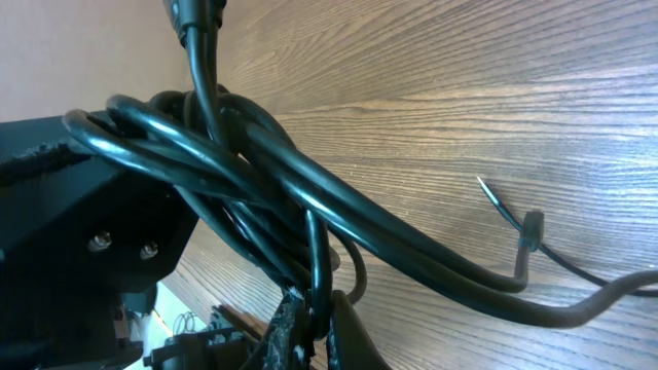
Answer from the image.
Prompt: Depth reading at the point at [300, 354]?
A: 2.9 cm
B: 12.4 cm
C: 1.4 cm
D: 6.0 cm
Response: D

Prompt: Length of the straight line joining the point at [180, 62] and the point at [454, 224]?
A: 41.8 cm
B: 90.0 cm
Response: B

Prompt: What's the z-distance of the point at [454, 224] from the camera?
A: 49.0 cm
B: 32.6 cm
Response: B

Prompt: Of the two, the point at [205, 95] and the point at [180, 62], which is closest to the camera?
A: the point at [180, 62]
B: the point at [205, 95]
Response: B

Prompt: Which is at less depth: the point at [37, 41] or the point at [79, 125]?
A: the point at [79, 125]
B: the point at [37, 41]
Response: A

